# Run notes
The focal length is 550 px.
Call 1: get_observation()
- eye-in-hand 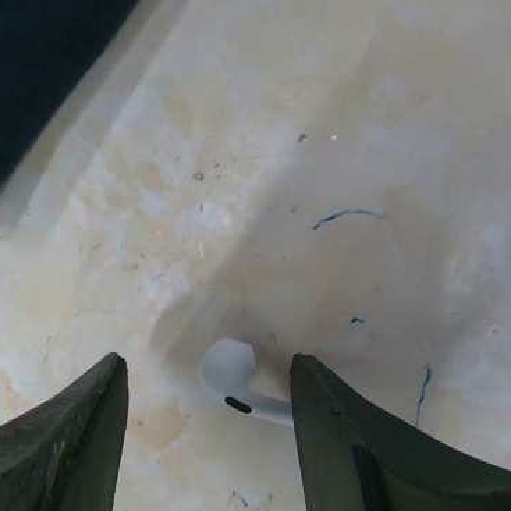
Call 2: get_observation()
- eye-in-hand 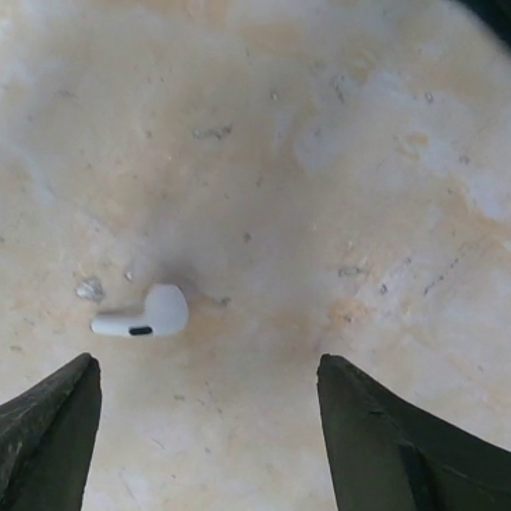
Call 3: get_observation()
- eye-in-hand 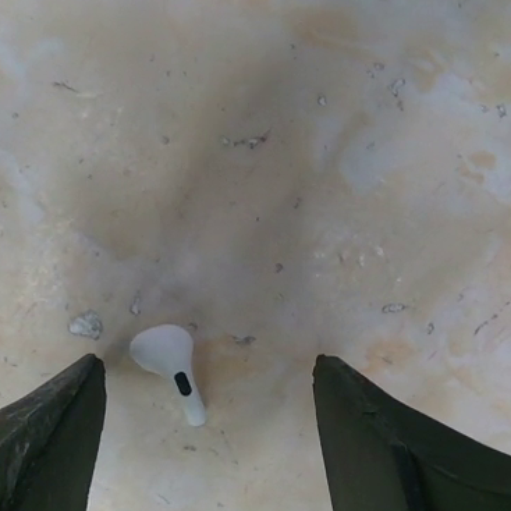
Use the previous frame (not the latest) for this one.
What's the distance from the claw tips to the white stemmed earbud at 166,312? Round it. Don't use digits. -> Four centimetres.
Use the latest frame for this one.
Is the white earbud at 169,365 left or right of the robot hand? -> Left.
